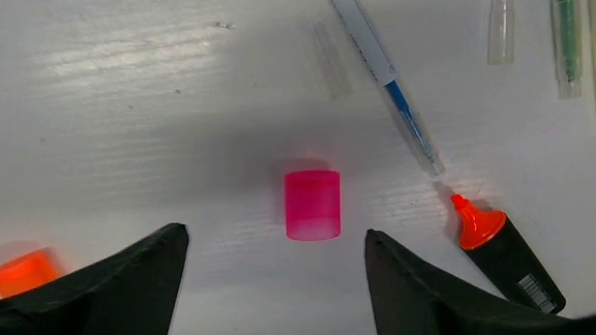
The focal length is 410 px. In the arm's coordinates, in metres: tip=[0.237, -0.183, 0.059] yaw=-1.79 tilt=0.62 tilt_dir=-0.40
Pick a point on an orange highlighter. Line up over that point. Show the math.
Orange highlighter: at (490, 239)
Where the gripper would land: (264, 196)
Error right in the image ~ 0.111 m
Error up in the image ~ -0.020 m
Image right, in the arm's axes = (cos(yaw), sin(yaw)) = (cos(-1.79), sin(-1.79)) = (-0.217, -0.976)
Image up, in the arm's axes = (-sin(yaw), cos(yaw)) = (0.976, -0.217)
Move = error right * image right + error up * image up = 0.111 * (-0.217, -0.976) + (-0.020) * (0.976, -0.217) = (-0.044, -0.104) m
Target = tip + move = (0.237, -0.183) + (-0.044, -0.104) = (0.193, -0.287) m
Length of the move = sqrt((-0.044)**2 + (-0.104)**2) = 0.113 m
Lined up before moving (within 0.02 m)? 0.113 >= 0.02, so no
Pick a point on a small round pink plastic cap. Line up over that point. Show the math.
Small round pink plastic cap: at (311, 191)
Where the gripper would land: (264, 196)
Error right in the image ~ 0.021 m
Error up in the image ~ 0.005 m
Image right, in the arm's axes = (cos(yaw), sin(yaw)) = (cos(-1.79), sin(-1.79)) = (-0.217, -0.976)
Image up, in the arm's axes = (-sin(yaw), cos(yaw)) = (0.976, -0.217)
Move = error right * image right + error up * image up = 0.021 * (-0.217, -0.976) + 0.005 * (0.976, -0.217) = (0.000, -0.022) m
Target = tip + move = (0.237, -0.183) + (0.000, -0.022) = (0.237, -0.205) m
Length of the move = sqrt(0.000**2 + (-0.022)**2) = 0.022 m
Lined up before moving (within 0.02 m)? 0.022 >= 0.02, so no
